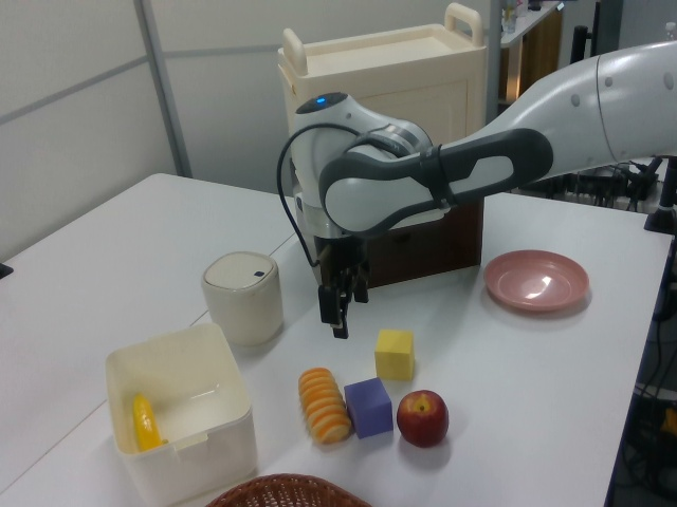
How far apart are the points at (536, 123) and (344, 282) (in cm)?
37.3
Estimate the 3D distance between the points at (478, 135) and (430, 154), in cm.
5.2
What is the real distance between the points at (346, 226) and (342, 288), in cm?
20.0
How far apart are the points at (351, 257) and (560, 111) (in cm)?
35.3
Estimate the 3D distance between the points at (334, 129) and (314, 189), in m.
0.09
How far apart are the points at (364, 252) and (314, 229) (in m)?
0.08
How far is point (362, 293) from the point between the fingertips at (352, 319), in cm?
4.7
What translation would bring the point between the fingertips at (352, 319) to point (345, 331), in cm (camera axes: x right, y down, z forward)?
-1.2, 1.2, -5.1
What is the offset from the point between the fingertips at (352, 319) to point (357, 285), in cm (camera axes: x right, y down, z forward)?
0.7, -5.0, 1.8
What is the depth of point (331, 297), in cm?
87.5
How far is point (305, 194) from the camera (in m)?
0.84
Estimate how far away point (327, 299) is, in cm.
88.0
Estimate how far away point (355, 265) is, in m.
0.89
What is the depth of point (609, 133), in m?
0.61
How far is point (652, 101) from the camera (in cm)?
58.6
